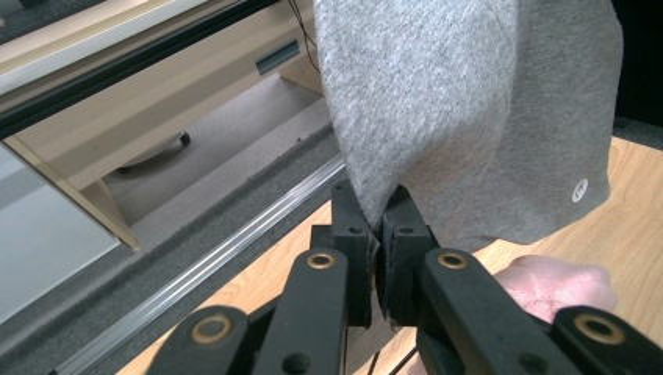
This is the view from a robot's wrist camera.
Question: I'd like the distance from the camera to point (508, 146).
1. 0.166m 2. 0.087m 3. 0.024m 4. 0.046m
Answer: 1.

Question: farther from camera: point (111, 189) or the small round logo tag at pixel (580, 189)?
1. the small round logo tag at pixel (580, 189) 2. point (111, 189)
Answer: 2.

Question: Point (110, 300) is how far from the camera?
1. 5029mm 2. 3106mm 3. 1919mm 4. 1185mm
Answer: 4.

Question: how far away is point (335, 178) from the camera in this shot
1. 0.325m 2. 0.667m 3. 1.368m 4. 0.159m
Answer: 3.

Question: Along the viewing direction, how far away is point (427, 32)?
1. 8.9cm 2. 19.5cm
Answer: 1.

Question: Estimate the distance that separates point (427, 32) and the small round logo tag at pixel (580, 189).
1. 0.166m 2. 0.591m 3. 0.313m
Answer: 1.

